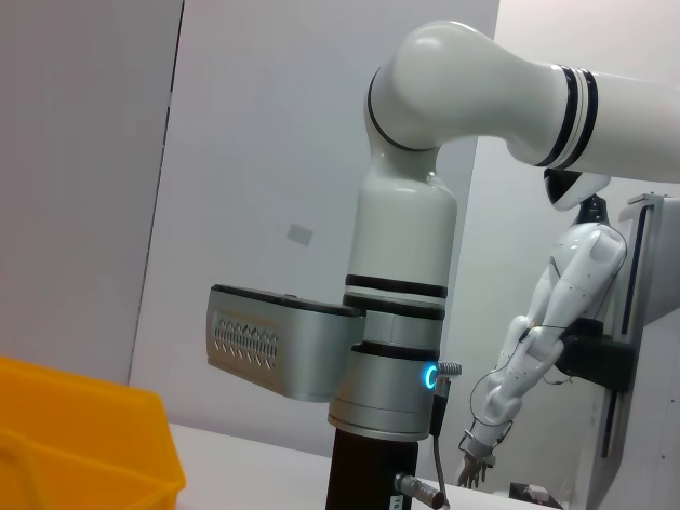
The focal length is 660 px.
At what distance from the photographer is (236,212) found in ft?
2.800

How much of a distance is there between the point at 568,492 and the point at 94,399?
216.5 cm

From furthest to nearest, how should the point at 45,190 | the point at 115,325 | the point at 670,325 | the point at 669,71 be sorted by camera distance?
the point at 669,71, the point at 670,325, the point at 115,325, the point at 45,190

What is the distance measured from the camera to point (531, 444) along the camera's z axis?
2.492m

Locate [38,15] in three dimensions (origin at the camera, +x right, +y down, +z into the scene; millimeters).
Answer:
(-273, -217, 602)

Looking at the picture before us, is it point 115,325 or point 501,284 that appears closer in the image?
point 115,325

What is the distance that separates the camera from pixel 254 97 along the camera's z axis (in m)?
0.850

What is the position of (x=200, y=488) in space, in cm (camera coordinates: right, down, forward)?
(-13.7, 23.1, 65.0)

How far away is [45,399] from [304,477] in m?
0.304

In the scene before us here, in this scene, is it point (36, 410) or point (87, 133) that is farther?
point (87, 133)

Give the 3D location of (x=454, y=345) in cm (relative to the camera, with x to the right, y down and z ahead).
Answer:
(45.5, 36.0, 262.1)

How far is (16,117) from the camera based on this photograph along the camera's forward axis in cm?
59.3

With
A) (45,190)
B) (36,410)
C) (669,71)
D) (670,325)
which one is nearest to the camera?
(36,410)

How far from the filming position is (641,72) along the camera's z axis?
7.880 feet

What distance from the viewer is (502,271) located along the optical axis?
8.504ft

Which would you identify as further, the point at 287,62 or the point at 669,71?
the point at 669,71

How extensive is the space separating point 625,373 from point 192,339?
1.438 m

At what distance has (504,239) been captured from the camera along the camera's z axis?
2588mm

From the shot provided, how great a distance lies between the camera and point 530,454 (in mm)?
2490

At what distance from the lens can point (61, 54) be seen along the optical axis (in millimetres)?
641

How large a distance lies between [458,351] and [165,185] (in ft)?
6.394

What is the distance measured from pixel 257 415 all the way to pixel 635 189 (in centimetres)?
206.8

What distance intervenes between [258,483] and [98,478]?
0.214 metres
